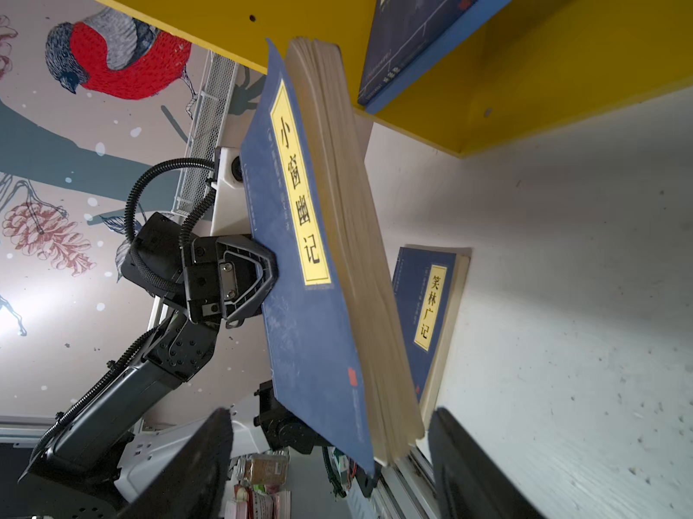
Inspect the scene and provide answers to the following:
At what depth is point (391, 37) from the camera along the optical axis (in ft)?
0.835

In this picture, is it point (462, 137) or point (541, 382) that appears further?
point (462, 137)

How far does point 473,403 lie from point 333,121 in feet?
0.886

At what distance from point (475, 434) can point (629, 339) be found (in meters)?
0.144

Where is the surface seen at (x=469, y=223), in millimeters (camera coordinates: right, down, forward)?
(138, -39, 340)

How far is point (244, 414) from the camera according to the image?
40.8 cm

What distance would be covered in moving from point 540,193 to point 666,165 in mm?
79

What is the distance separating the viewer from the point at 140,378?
317 mm

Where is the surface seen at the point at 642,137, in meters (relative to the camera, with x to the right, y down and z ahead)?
(0.201, -0.078, 0.209)

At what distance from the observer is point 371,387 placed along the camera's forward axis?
13.0 centimetres

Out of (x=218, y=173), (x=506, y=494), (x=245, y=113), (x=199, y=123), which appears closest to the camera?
(x=506, y=494)

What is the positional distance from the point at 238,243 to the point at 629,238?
0.883ft

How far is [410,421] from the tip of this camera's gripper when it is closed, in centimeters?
5.8

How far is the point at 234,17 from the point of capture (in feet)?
0.853

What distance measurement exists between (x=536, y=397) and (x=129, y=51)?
0.840 meters

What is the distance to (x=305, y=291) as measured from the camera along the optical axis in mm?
159

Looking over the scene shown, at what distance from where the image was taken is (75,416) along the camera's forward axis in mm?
338

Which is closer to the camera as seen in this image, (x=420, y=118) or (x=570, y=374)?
(x=570, y=374)

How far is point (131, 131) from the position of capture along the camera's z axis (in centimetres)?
58.7

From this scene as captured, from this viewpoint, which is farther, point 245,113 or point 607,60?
point 245,113

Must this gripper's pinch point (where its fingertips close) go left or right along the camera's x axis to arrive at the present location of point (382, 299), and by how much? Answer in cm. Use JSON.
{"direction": "right", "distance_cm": 2.2}

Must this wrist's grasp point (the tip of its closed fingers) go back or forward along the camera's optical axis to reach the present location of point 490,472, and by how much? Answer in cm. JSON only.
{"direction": "back", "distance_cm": 2.5}

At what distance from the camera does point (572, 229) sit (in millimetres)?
236

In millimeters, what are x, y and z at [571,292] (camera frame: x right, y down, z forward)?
(166, 22, 226)

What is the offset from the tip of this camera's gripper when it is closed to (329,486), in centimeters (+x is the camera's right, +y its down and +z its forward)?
(-2.3, 31.2, 40.6)

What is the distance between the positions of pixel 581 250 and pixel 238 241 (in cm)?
25.7

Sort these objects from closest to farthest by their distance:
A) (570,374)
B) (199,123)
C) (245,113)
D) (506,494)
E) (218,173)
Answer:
1. (506,494)
2. (570,374)
3. (218,173)
4. (199,123)
5. (245,113)
